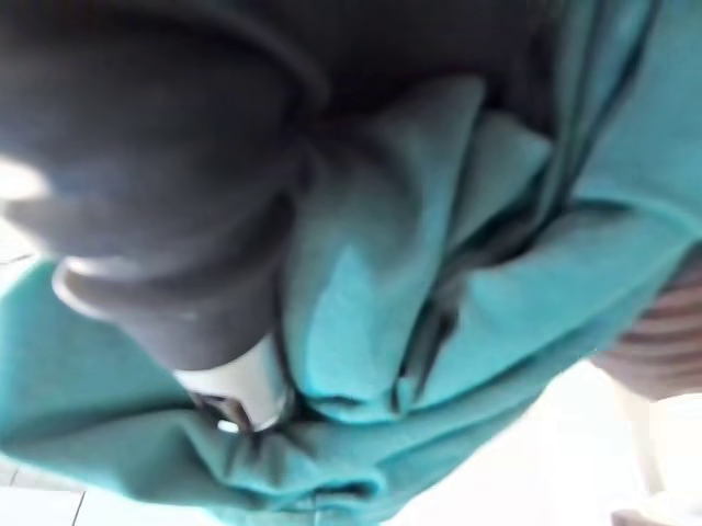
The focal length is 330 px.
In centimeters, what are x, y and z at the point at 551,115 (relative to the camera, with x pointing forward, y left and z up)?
(6.8, -4.3, 3.3)

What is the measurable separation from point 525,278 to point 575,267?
11 mm

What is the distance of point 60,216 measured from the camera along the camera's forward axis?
0.042 m

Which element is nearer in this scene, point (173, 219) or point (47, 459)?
point (173, 219)

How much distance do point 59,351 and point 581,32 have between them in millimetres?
123

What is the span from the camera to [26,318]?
0.238 feet

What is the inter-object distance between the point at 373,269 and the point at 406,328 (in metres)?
0.017

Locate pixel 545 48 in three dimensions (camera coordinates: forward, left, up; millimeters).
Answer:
(64, -40, 44)

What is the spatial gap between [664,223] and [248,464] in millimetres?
111

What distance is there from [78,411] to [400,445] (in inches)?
3.10

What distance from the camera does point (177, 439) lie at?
0.085m

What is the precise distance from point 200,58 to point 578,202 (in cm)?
7.5

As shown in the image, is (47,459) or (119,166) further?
(47,459)

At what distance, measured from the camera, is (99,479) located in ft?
0.258

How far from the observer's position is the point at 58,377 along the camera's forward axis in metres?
0.074

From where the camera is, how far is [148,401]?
0.265ft

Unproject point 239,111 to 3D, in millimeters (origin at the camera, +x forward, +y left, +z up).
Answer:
(45, 14, 22)

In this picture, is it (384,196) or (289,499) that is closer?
(384,196)

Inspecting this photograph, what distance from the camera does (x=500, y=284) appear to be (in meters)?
0.071

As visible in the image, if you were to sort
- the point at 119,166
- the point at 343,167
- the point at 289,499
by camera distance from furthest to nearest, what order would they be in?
the point at 289,499 > the point at 343,167 > the point at 119,166

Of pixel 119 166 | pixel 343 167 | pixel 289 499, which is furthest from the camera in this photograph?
pixel 289 499

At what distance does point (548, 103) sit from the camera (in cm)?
6.7

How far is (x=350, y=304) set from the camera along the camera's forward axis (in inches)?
2.65
